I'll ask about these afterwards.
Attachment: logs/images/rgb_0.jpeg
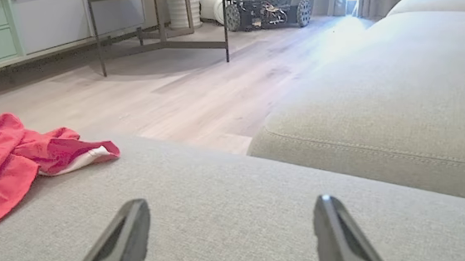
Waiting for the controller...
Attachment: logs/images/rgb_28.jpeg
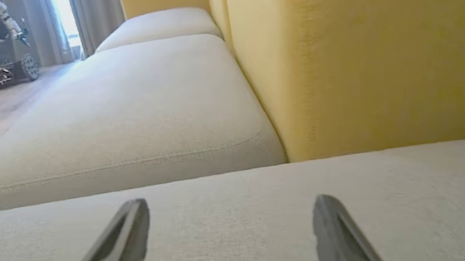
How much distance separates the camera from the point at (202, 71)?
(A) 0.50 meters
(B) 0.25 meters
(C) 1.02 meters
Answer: (C)
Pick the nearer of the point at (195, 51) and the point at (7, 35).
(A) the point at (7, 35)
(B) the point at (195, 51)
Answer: (B)
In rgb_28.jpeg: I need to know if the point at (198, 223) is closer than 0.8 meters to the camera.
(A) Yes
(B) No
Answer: (A)
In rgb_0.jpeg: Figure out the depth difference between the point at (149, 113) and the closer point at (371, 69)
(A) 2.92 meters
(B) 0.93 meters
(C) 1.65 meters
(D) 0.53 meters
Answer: (B)
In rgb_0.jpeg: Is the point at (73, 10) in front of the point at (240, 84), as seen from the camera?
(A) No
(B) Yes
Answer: (A)
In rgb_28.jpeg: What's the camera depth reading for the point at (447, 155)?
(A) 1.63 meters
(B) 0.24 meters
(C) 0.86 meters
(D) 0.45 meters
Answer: (D)
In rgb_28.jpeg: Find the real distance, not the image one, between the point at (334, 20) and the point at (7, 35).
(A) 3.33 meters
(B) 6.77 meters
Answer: (A)
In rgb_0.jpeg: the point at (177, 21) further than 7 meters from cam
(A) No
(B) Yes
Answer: (A)
